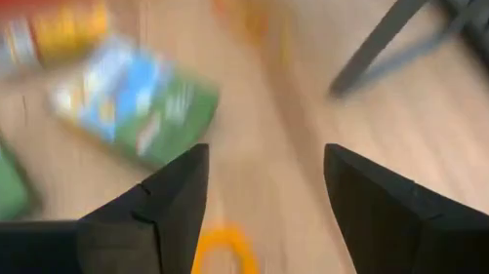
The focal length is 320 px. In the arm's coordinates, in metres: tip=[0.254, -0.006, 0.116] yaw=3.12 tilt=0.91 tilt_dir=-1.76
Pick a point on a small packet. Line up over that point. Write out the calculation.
Small packet: at (133, 100)
Going straight down, the gripper lands at: (218, 223)
Error right in the picture: about -0.069 m
Error up in the picture: about 0.075 m
Picture right, in the arm's axes = (cos(yaw), sin(yaw)) = (cos(3.12), sin(3.12)) = (-1.000, 0.022)
Picture up, in the arm's axes = (-sin(yaw), cos(yaw)) = (-0.022, -1.000)
Move = error right * picture right + error up * picture up = -0.069 * (-1.000, 0.022) + 0.075 * (-0.022, -1.000) = (0.067, -0.077) m
New position = tip + move = (0.254, -0.006) + (0.067, -0.077) = (0.321, -0.083) m
Distance to move = sqrt(0.067^2 + (-0.077)^2) = 0.102 m
Lined up before the move (within 0.02 m)? 0.102 >= 0.02, so no
